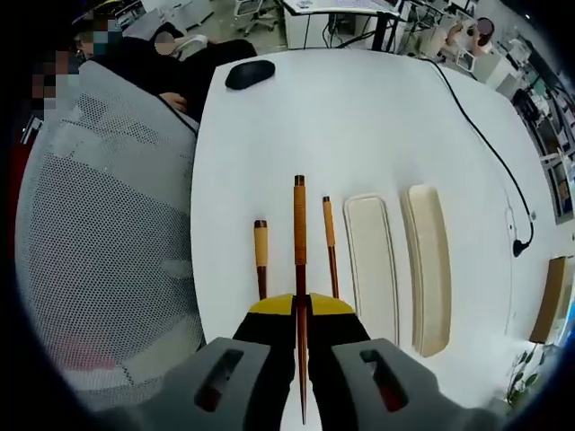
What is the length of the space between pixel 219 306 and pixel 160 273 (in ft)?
0.298

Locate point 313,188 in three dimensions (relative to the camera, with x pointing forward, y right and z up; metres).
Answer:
(0.239, 0.020, 0.027)

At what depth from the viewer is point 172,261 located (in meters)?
0.218

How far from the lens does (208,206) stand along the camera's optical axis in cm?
24.1

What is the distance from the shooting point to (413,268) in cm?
20.3

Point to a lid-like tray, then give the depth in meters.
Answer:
[370,260], 0.211 meters

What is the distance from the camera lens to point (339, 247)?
0.218 m

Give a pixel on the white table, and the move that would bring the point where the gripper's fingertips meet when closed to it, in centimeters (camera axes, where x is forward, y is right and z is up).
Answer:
(358, 117), offset (13.8, 8.6, 20.2)

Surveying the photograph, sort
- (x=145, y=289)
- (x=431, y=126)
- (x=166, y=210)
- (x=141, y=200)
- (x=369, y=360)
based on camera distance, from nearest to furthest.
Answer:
(x=369, y=360) → (x=145, y=289) → (x=141, y=200) → (x=166, y=210) → (x=431, y=126)

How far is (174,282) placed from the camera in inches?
8.27

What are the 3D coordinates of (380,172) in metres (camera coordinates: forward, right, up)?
(0.239, 0.114, 0.051)

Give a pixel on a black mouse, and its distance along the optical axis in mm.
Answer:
(250, 74), 279 mm

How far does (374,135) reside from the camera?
25.5 cm

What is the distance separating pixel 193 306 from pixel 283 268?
157mm

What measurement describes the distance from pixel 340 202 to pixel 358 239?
0.165 feet

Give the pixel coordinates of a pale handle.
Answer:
(261, 251)

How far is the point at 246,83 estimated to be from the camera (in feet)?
0.948

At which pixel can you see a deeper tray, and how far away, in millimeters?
(428,266), 192 millimeters

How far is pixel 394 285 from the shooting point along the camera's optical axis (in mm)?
201

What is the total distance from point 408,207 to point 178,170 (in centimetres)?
34.0

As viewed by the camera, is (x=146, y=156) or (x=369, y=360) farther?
(x=146, y=156)

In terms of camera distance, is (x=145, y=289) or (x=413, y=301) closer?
(x=145, y=289)

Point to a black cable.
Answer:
[490,145]
